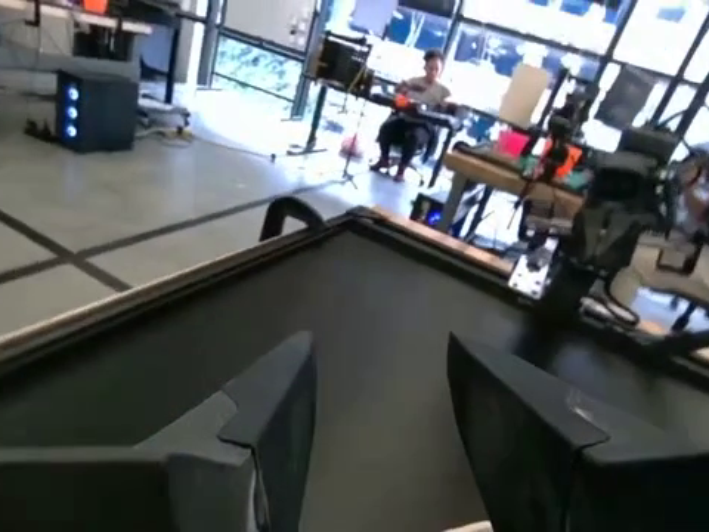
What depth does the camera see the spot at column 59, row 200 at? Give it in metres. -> 2.591 metres.
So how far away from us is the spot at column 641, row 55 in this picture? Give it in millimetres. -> 3646 millimetres.
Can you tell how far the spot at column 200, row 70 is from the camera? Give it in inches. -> 210.0 inches.
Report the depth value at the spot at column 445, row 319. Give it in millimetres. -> 649 millimetres.
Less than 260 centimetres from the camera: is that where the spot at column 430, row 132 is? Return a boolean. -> False
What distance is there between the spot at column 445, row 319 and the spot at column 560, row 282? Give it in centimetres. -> 19.5 centimetres.
